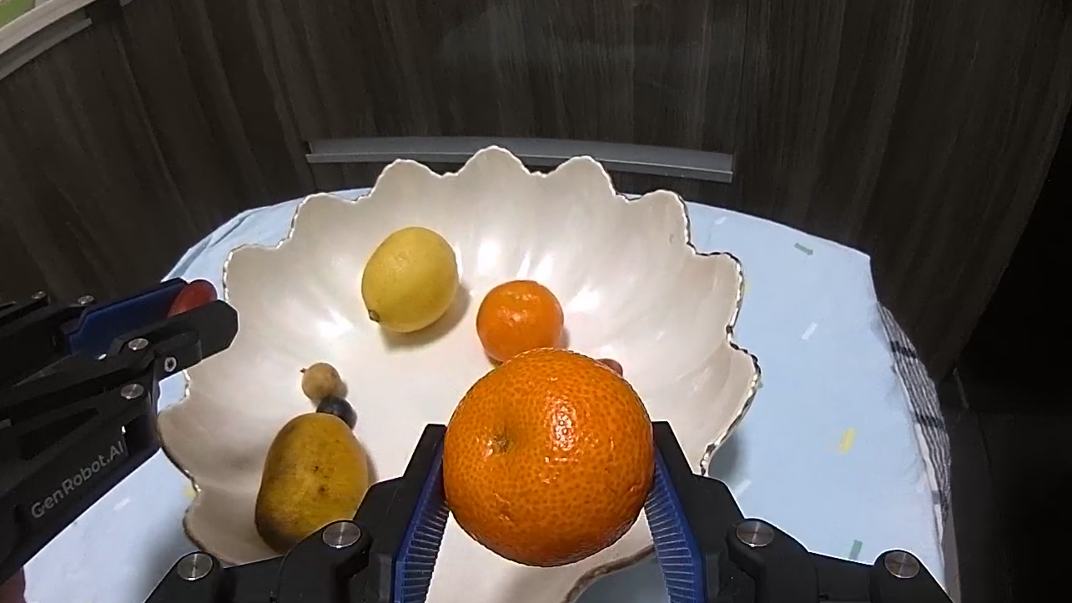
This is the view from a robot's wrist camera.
(1) 3.2 inches wide hole, the large orange pass or not
True or false?
Solution: true
